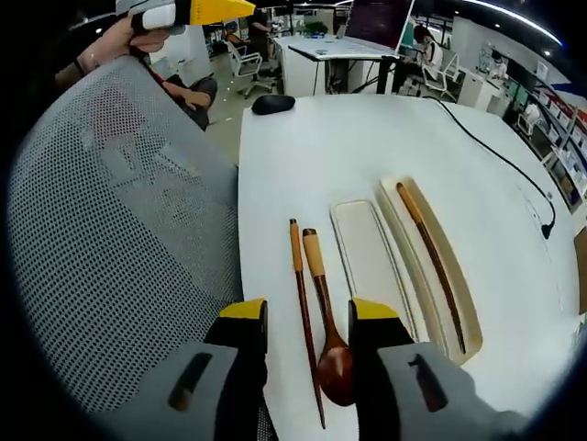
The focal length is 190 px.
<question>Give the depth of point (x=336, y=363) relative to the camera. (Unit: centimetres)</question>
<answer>12.6 centimetres.</answer>
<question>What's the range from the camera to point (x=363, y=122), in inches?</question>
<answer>13.8 inches.</answer>
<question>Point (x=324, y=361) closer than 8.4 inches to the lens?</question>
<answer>Yes.</answer>
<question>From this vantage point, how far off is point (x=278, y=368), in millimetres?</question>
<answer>137 millimetres.</answer>
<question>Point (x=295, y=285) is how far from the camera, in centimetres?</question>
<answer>18.5 centimetres.</answer>
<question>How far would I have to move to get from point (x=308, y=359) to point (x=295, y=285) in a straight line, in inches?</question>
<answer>3.0 inches.</answer>
